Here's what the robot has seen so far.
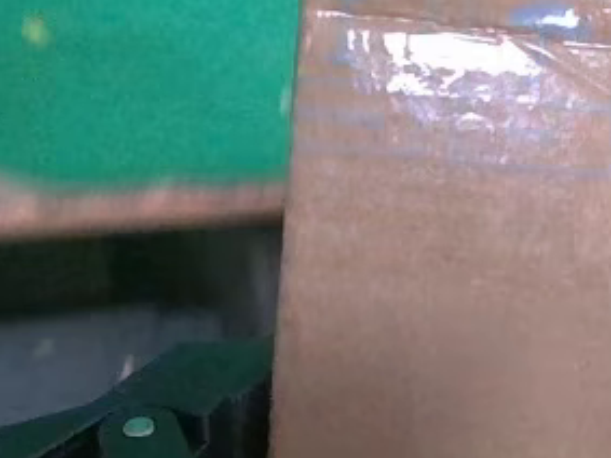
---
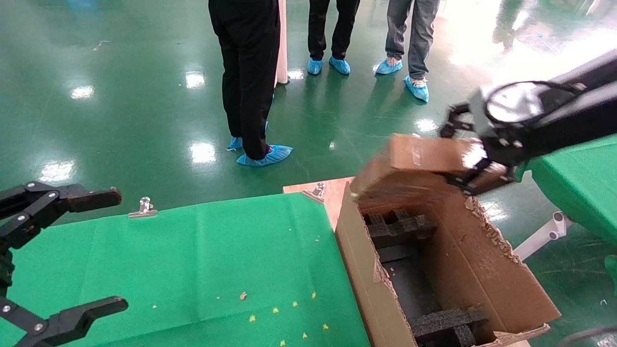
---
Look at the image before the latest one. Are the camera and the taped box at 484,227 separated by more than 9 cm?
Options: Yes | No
Yes

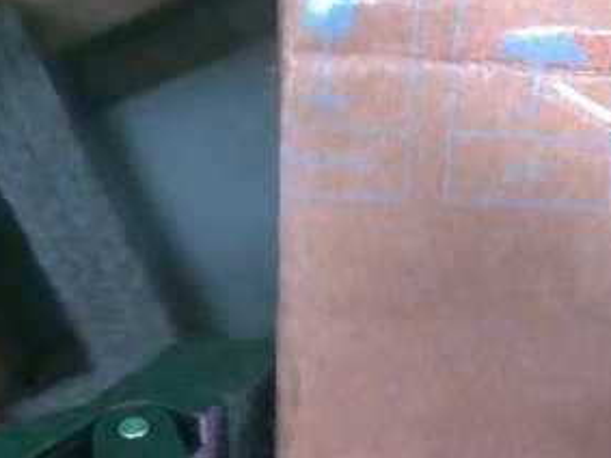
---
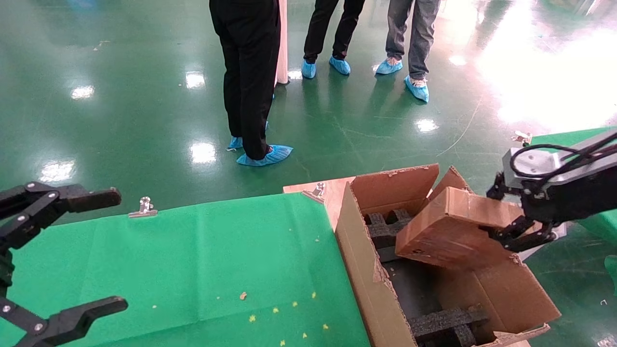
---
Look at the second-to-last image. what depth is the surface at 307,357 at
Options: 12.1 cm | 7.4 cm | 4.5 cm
12.1 cm

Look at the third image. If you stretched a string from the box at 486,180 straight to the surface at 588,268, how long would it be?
1.8 cm

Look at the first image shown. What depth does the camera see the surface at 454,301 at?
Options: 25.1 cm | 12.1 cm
12.1 cm

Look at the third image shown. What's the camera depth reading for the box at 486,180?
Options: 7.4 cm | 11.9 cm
11.9 cm

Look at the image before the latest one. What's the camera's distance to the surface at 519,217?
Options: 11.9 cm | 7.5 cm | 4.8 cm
11.9 cm

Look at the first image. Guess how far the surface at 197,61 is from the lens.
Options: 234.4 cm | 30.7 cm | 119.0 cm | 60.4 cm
60.4 cm

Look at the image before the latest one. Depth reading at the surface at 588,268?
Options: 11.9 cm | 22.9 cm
11.9 cm

